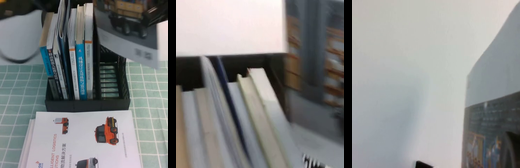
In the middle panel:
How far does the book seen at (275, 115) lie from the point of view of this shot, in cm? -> About 38.6 centimeters.
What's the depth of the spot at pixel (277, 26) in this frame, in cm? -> About 47.9 centimeters.
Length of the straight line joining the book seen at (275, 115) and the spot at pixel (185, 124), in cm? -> About 12.2 centimeters.
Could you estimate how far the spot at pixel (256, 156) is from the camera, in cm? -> About 33.5 centimeters.
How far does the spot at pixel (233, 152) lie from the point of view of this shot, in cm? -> About 36.2 centimeters.
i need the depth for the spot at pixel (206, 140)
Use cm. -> About 37.7 centimeters.
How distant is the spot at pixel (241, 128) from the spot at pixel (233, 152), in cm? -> About 3.1 centimeters.
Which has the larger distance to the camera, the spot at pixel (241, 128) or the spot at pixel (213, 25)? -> The spot at pixel (213, 25).
